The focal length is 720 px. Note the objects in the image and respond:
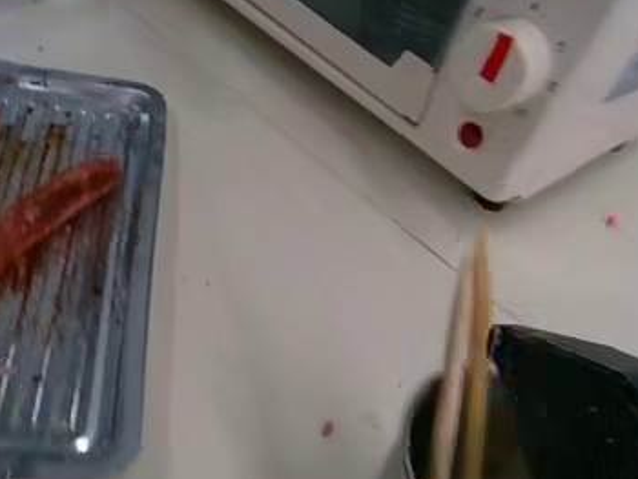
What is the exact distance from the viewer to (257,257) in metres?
0.332

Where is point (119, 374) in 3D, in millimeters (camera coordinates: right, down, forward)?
(-74, 50, 258)

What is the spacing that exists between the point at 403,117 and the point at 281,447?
0.664 ft

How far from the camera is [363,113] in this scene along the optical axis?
0.446m

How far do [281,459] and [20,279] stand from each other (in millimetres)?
126

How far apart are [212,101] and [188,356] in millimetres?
191

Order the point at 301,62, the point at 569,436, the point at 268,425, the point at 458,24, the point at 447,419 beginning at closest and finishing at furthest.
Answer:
the point at 569,436 < the point at 447,419 < the point at 268,425 < the point at 458,24 < the point at 301,62

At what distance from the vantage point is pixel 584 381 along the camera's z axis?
0.084m

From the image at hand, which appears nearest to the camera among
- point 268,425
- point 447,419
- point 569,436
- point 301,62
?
point 569,436

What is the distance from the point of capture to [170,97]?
1.356 ft

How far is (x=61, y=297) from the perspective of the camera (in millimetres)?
275

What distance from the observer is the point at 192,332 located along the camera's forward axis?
28.8 centimetres

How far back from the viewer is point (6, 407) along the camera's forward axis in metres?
0.239

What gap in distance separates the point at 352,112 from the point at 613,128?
0.140 metres

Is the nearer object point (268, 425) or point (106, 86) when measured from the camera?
point (268, 425)

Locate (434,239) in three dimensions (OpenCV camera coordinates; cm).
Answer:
(5.7, 0.1, 37.4)

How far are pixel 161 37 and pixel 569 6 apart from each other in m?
0.247

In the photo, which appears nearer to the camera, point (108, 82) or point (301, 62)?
point (108, 82)

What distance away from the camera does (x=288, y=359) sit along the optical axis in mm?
290

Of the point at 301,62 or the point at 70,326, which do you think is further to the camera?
the point at 301,62

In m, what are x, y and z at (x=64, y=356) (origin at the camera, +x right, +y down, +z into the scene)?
(-0.096, 0.044, 0.258)

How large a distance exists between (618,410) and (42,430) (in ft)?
0.678

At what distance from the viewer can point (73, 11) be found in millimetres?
456
